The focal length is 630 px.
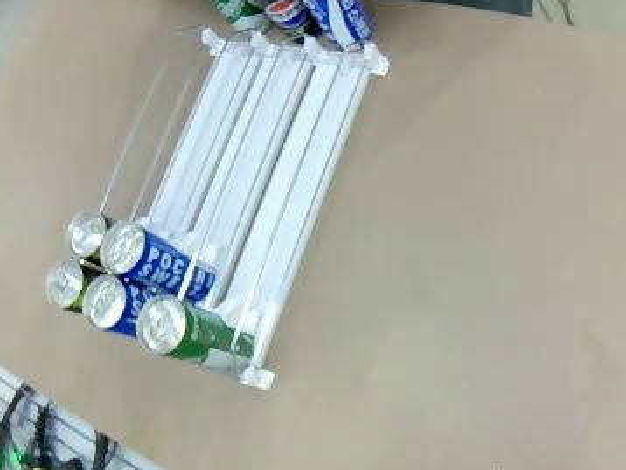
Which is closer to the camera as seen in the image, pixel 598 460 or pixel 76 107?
pixel 598 460

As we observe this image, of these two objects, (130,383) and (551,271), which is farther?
(130,383)

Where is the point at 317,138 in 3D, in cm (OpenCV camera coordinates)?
(0.5, -10.5, 68.9)

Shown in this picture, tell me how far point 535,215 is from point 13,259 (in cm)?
69.3

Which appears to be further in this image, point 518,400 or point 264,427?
point 264,427

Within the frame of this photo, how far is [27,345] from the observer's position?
0.785 m

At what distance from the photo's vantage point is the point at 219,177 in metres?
0.726

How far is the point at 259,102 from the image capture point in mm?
737

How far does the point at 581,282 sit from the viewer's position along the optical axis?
544 mm

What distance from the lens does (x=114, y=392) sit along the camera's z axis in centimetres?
70.6

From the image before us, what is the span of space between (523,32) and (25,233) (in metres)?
0.699

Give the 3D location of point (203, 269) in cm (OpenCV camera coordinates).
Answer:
(-11.5, 3.6, 66.6)

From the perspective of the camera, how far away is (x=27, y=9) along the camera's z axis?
2.595m

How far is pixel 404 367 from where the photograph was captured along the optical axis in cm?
58.5

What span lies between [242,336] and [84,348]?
0.813 ft

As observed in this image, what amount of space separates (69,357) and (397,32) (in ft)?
1.823

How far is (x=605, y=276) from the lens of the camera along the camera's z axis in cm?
53.7

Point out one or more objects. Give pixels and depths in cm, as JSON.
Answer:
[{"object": "rack", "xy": [261, 137], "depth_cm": 72.0}]
